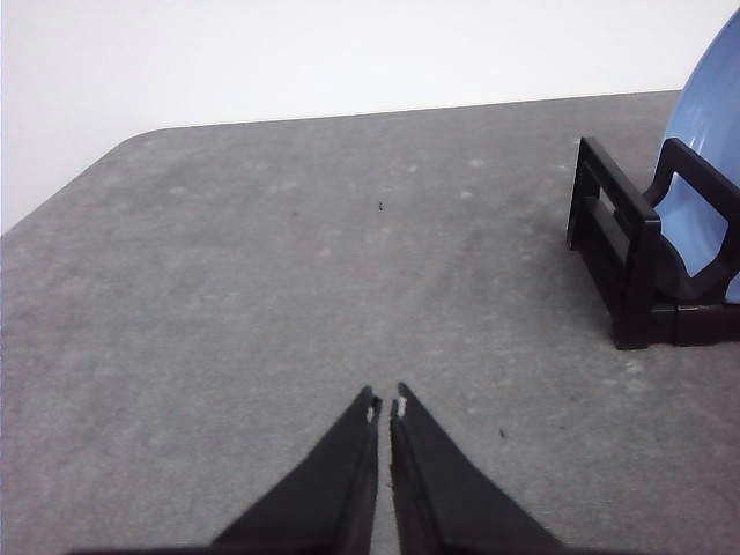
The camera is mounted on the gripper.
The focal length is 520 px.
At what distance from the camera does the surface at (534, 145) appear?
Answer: 55.5 cm
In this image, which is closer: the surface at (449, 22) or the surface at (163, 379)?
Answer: the surface at (163, 379)
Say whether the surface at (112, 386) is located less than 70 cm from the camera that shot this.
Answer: yes
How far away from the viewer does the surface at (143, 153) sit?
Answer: 65.2 cm
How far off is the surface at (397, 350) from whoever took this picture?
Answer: 30.7 cm
